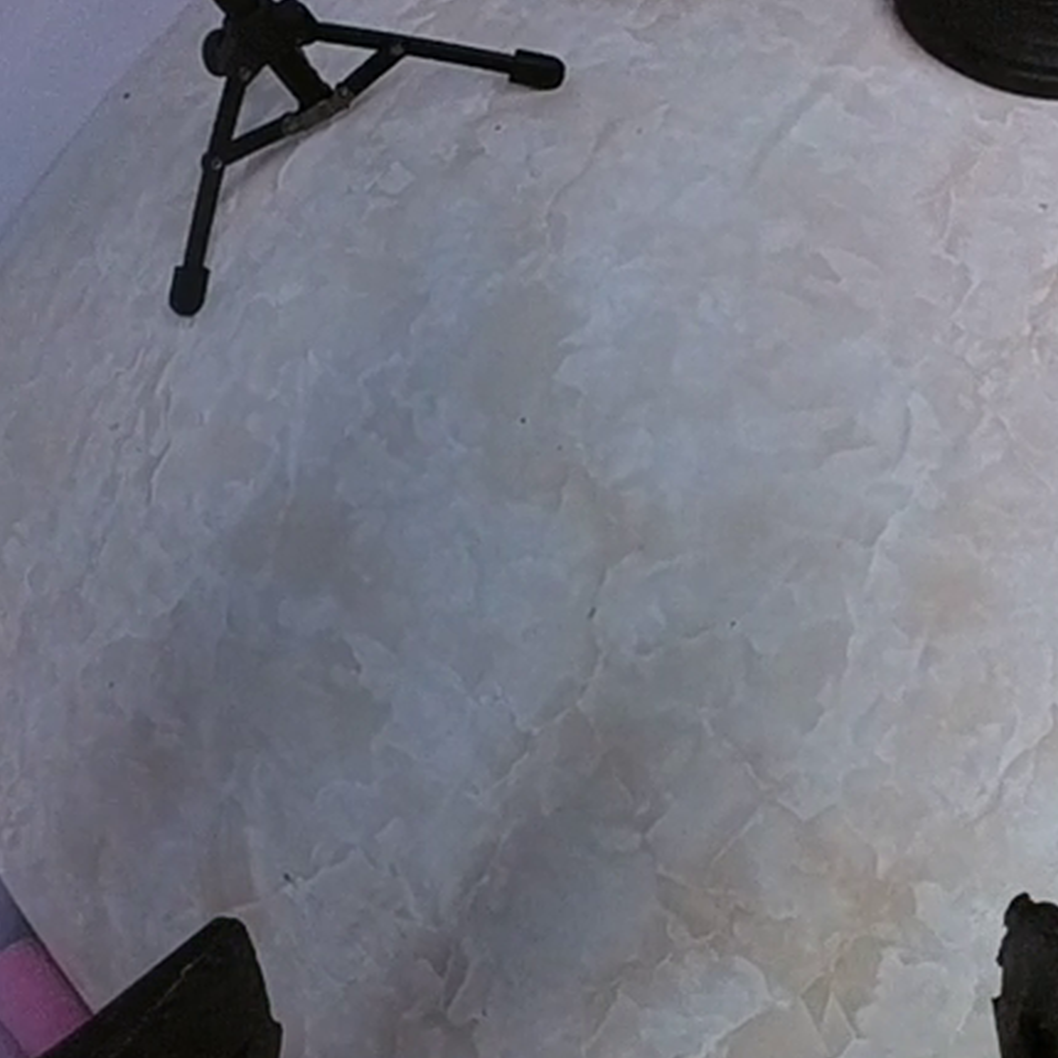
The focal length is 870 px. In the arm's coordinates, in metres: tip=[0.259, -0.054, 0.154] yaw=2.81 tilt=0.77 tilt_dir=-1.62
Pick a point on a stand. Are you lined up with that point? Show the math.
Stand: at (266, 33)
Spot straight below the gripper: (769, 859)
Offset right in the image: about -0.161 m
Offset up in the image: about 0.295 m
Image right, in the arm's axes = (cos(yaw), sin(yaw)) = (cos(2.81), sin(2.81)) = (-0.946, 0.326)
Image up, in the arm's axes = (-sin(yaw), cos(yaw)) = (-0.326, -0.946)
Move = offset right * image right + offset up * image up = -0.161 * (-0.946, 0.326) + 0.295 * (-0.326, -0.946) = (0.056, -0.332) m
New position = tip + move = (0.259, -0.054) + (0.056, -0.332) = (0.315, -0.386) m
Distance to move = sqrt(0.056^2 + (-0.332)^2) = 0.337 m
Lined up (within 0.02 m)? 0.337 >= 0.02, so no
